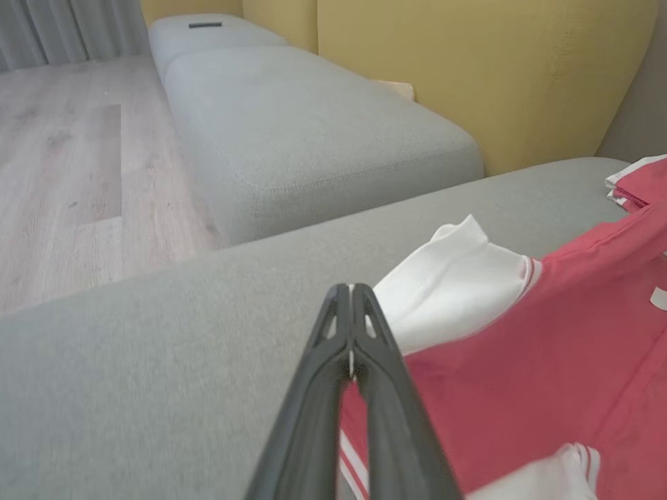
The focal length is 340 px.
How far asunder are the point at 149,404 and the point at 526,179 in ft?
1.881

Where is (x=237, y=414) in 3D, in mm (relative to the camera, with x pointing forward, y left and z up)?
(235, 67, -116)

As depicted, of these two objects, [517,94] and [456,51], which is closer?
[517,94]

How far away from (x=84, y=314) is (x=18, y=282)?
784 millimetres

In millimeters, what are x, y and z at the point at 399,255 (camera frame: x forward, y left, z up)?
(363, -72, -6)

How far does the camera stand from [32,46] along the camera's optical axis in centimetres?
266.9

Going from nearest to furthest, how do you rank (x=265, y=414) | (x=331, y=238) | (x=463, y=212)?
(x=265, y=414), (x=331, y=238), (x=463, y=212)

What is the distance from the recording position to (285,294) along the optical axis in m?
0.325

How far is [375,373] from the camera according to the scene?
7.2 cm

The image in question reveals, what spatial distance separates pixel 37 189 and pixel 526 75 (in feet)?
5.090

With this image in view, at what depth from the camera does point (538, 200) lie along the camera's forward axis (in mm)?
457

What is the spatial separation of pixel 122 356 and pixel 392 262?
0.257 meters

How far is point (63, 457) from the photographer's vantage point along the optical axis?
218 mm

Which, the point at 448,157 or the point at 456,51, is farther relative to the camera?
the point at 456,51

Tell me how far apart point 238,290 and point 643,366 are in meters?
0.354

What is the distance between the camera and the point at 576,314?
289 millimetres

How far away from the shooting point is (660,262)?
33.6 centimetres

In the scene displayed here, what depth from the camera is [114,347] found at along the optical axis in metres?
0.287

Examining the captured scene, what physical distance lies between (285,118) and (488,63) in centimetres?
45.7

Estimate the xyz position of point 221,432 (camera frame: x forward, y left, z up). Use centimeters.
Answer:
(22.6, 7.6, -12.4)

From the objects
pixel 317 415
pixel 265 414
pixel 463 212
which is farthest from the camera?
pixel 463 212

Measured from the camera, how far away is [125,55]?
9.757ft

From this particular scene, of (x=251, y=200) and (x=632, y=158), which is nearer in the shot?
(x=251, y=200)
